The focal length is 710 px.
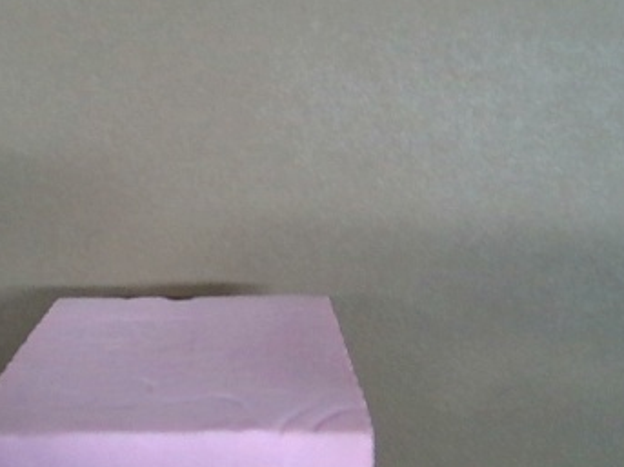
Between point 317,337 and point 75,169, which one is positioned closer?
point 317,337

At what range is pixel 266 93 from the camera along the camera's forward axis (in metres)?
0.181

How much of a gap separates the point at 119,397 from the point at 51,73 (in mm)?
92

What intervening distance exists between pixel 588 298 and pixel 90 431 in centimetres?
15.4

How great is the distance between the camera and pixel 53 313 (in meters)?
0.150

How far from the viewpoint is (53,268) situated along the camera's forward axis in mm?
174

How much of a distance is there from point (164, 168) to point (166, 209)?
0.011 meters

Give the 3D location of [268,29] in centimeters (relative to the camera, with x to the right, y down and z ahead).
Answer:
(-1.1, -5.2, 17.9)

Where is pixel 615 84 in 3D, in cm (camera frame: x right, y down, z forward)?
(8.3, -4.1, 20.3)

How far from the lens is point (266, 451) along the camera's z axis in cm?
10.6

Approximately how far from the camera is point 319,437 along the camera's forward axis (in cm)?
10.7

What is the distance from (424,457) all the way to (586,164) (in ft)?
0.305

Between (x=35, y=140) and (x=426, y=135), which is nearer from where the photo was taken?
(x=35, y=140)

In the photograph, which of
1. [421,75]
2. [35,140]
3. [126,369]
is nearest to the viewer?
[126,369]

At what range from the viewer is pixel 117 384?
0.117m

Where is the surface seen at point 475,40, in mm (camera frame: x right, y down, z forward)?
(43, -52, 192)

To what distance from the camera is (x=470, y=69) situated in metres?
0.193

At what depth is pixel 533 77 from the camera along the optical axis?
0.197 meters

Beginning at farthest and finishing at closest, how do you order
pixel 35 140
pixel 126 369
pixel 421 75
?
1. pixel 421 75
2. pixel 35 140
3. pixel 126 369

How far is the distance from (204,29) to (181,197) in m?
0.043

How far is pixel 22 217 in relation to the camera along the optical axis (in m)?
0.171

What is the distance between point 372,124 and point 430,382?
0.073 meters
